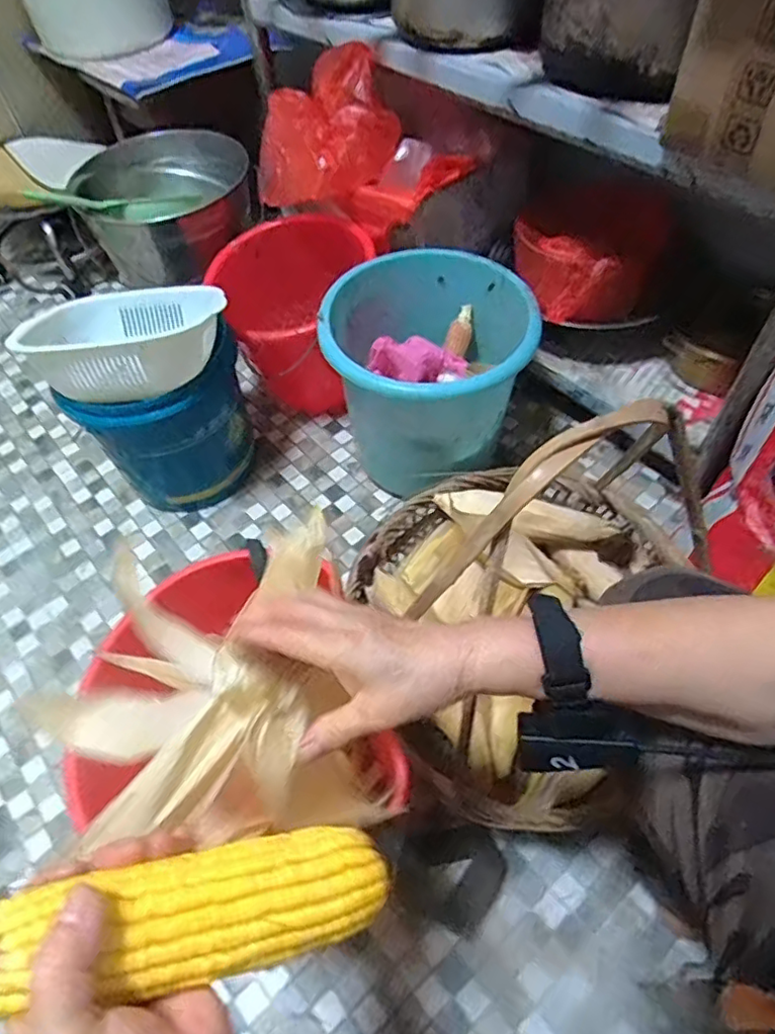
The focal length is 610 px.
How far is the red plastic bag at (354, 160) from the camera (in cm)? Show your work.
Endpoints: (274, 90), (404, 225)
Actual size: about 27.7 cm
Size in the image = sqrt((404 - 274)^2 + (225 - 90)^2) = 187 px
Depth = focal length * actual size / size in the image = 610 * 27.7 / 187 = 90.4 cm
